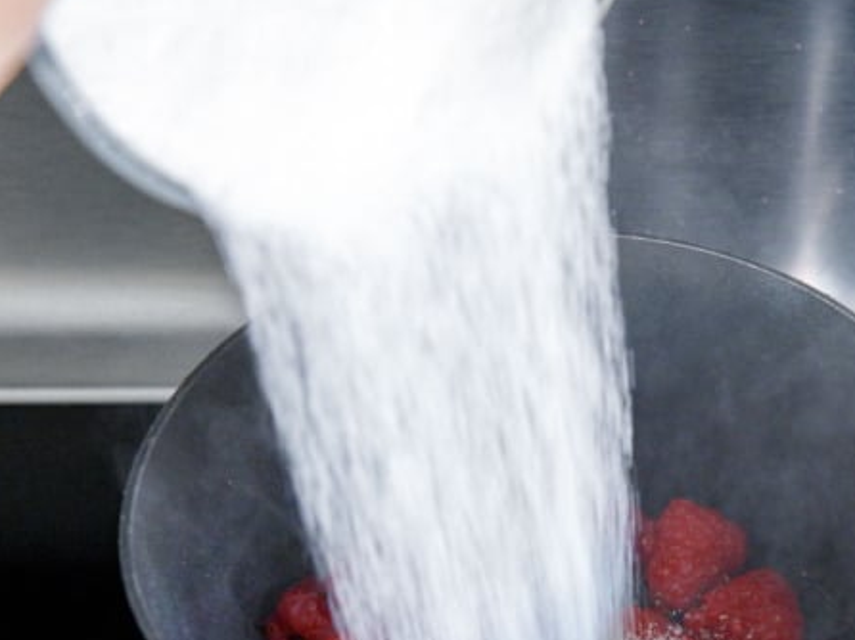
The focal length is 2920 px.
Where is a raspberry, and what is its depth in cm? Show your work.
Location: (750, 617)
Opposite edges: (685, 616), (804, 621)
Span in pixels = √((804 - 685)² + (621 - 616)²) = 119 px
Actual span ≈ 2.2 cm
Distance from the camera = focal length × actual span / span in pixels = 2920 × 2.2 / 119 = 54.0 cm
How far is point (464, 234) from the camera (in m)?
0.484
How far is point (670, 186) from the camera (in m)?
0.576
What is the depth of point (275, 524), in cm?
53.6
